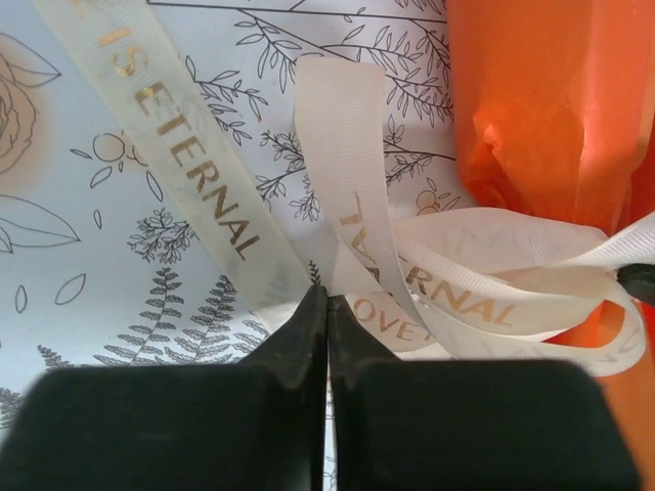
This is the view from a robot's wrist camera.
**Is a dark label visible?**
No

**Give the pixel coordinates of any paper.**
(x=542, y=114)

